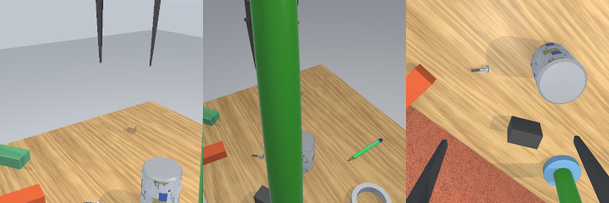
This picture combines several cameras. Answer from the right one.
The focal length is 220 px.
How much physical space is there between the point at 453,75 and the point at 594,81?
0.938 ft

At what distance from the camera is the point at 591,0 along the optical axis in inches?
14.76

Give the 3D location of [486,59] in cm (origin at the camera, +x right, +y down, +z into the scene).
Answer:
(-4.0, -8.1, 42.2)

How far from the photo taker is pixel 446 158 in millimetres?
924

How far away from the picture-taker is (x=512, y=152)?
52.9 centimetres

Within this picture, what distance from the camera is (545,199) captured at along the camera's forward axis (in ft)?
1.985

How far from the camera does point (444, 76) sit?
43.8cm

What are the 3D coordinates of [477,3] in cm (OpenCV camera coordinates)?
(-5.2, -17.1, 37.5)

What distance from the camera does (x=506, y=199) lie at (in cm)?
103.5

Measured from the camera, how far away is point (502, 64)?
426mm

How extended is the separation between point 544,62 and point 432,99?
0.259 metres

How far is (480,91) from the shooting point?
0.453 m

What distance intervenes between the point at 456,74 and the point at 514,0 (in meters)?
0.177

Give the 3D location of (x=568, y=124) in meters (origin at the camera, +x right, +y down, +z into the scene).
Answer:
(0.136, 0.052, 0.491)

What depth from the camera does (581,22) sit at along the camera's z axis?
39.1cm

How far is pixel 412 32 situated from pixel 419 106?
0.158 meters
